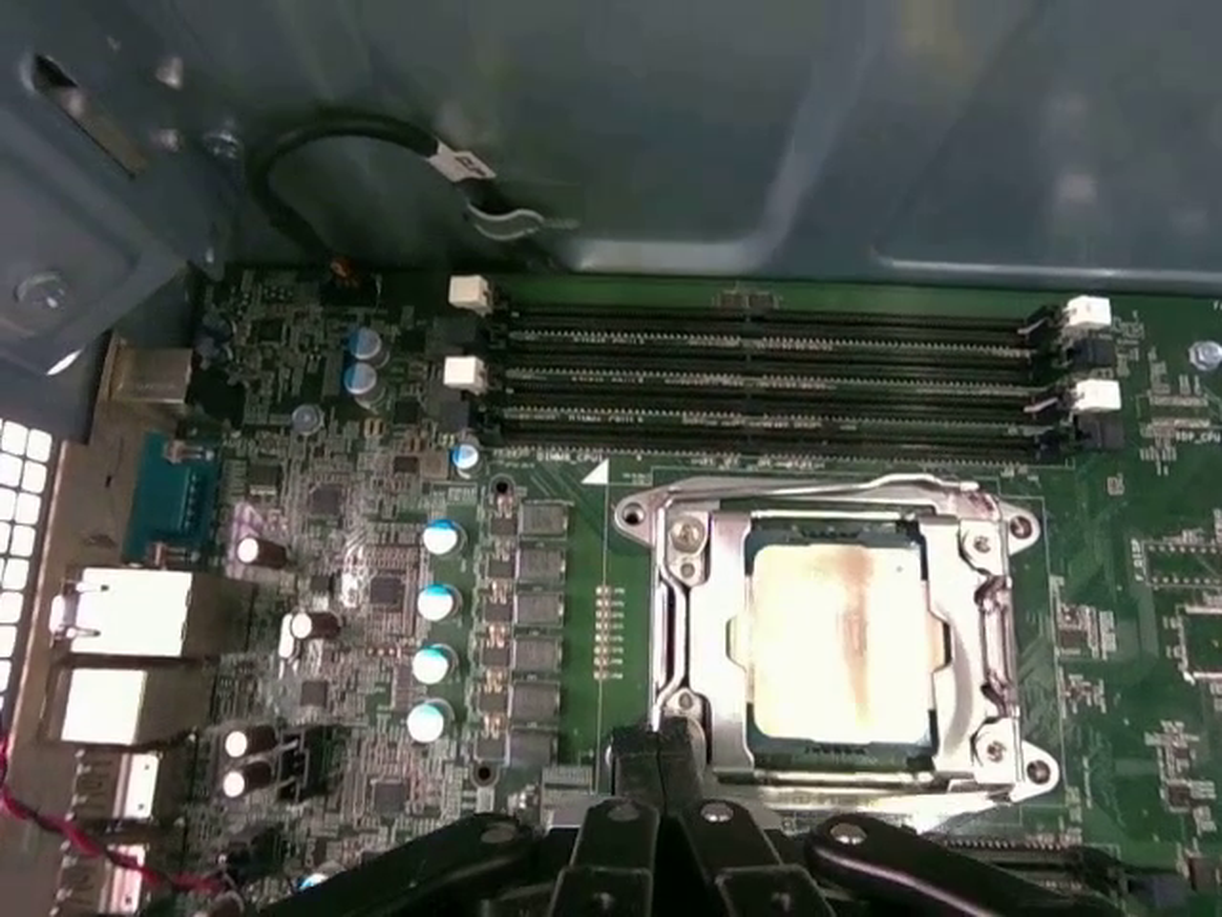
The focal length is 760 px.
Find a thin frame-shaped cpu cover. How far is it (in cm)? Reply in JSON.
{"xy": [697, 524], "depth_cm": 17.7}
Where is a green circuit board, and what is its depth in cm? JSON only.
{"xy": [1117, 591], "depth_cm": 18.0}
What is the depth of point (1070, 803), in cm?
17.0
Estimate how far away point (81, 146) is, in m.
0.116
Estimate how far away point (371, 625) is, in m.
0.178
